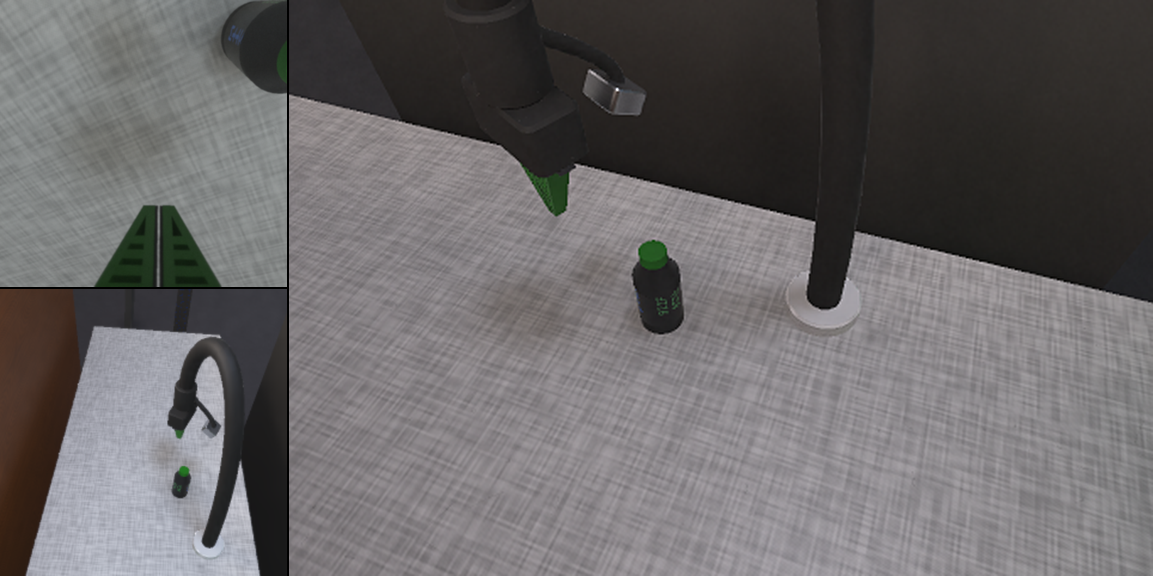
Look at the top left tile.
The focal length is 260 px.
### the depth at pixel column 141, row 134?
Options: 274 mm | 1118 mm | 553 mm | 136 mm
274 mm

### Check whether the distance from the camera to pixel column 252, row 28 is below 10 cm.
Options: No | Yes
No

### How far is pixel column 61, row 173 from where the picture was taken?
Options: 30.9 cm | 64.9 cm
30.9 cm

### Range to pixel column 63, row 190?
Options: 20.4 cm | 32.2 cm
32.2 cm

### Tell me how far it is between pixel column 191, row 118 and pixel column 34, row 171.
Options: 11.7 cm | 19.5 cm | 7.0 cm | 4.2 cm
19.5 cm

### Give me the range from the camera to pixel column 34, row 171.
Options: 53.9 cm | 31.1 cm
31.1 cm

